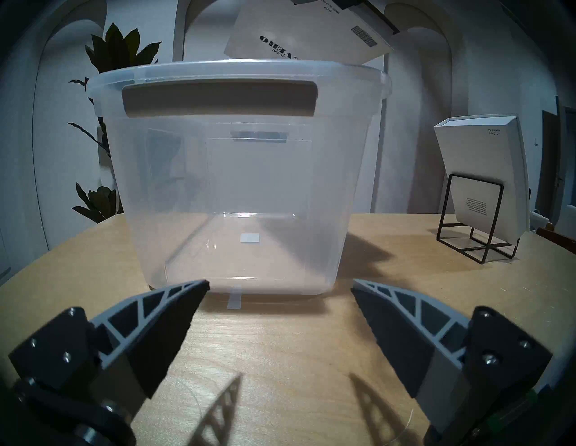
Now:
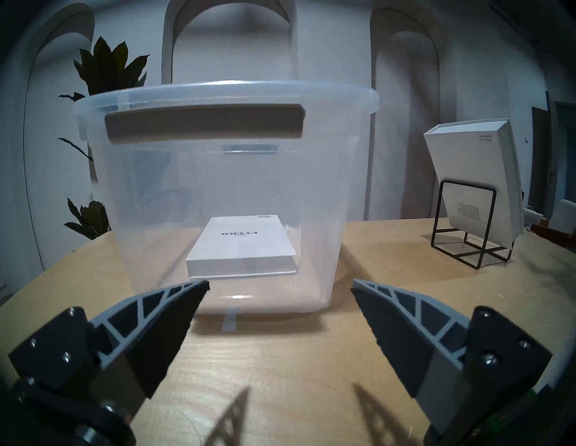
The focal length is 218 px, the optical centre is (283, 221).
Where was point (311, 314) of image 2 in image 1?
[315, 296]
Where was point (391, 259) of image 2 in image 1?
[396, 250]
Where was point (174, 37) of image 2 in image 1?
[186, 24]
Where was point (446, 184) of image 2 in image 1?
[454, 178]
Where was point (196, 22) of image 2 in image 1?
[209, 11]
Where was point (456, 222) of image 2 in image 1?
[463, 217]
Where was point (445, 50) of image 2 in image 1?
[458, 48]
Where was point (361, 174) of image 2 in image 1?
[369, 168]
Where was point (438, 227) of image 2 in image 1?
[445, 221]
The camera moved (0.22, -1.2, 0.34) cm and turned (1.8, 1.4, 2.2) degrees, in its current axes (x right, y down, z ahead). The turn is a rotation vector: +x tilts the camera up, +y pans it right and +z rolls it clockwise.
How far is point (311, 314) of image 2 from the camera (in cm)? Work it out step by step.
In image 1: (315, 296)
Lens distortion: small
Without the rotation = (315, 296) rotated by (-1.8, -1.4, -2.2) degrees = (313, 302)
Shift in y = 302 - 314 = -12 px
Pixels from centre = 302 - 221 = 81 px
Depth = (focal length * move down - pixels from centre * move ahead) / shift = (218 * (-1.2) - 81 * 0.34) / (-12) = (-261.6 - 27.54) / (-12) = -289.14 / (-12) = 24.1 cm
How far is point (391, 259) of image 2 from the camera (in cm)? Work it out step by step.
In image 1: (396, 250)
Lens distortion: small
Without the rotation = (396, 250) rotated by (-1.8, -1.4, -2.2) degrees = (391, 252)
Shift in y = 252 - 259 = -7 px, too small to triangulate
Depth: about 38.6 cm
